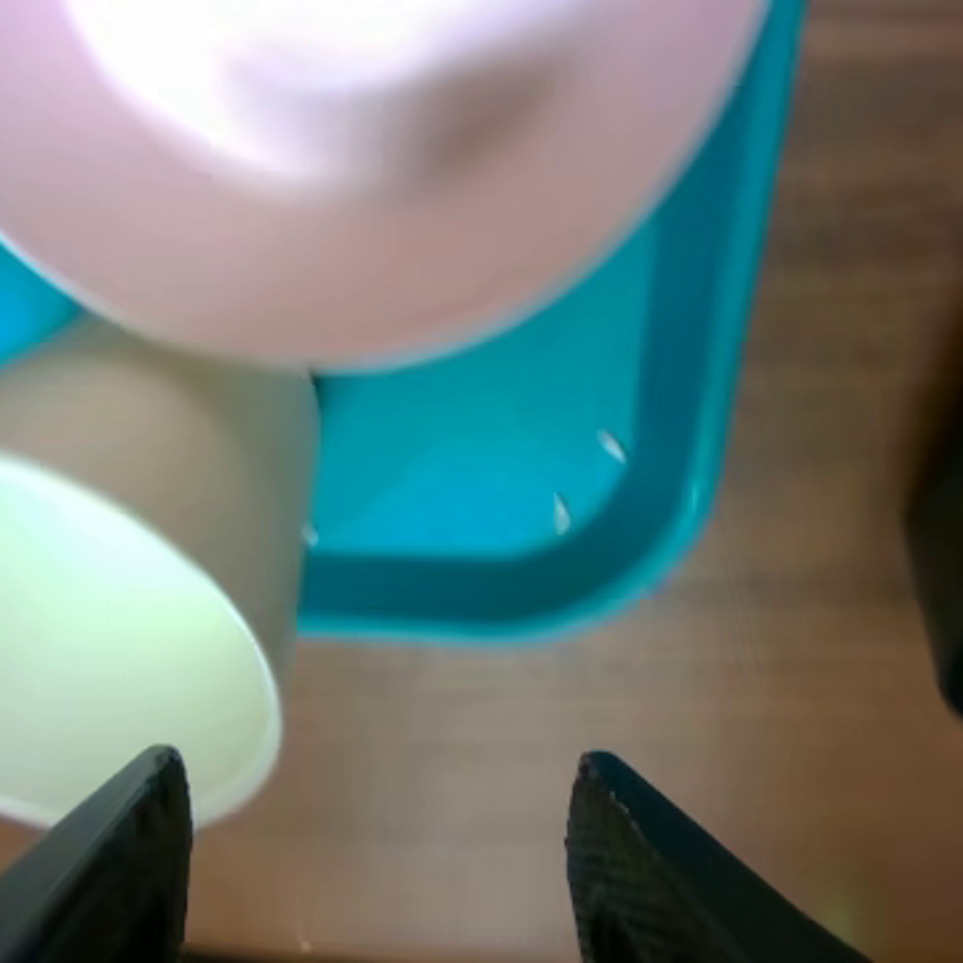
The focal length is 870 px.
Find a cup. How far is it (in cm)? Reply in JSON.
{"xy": [36, 557], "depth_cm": 15.4}
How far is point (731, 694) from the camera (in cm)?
22.6
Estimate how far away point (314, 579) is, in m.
0.215
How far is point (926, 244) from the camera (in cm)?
15.8
